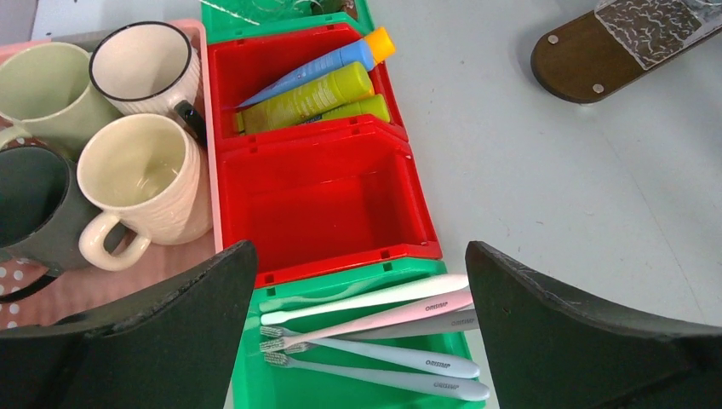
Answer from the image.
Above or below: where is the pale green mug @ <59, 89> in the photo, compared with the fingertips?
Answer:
Above
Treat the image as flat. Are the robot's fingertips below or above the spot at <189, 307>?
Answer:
Above
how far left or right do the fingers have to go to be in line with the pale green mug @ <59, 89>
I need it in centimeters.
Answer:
Left 30.0 cm
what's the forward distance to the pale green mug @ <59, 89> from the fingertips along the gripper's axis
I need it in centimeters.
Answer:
About 23.9 cm
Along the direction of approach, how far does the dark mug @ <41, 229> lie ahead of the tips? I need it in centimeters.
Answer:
About 8.0 cm
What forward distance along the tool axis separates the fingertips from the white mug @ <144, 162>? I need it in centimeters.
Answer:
About 18.5 cm
